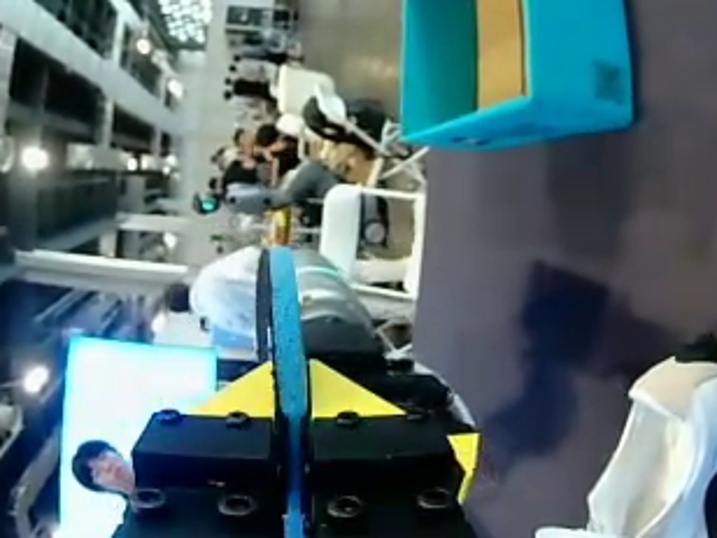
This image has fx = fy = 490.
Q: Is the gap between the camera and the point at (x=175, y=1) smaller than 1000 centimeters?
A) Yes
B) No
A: A
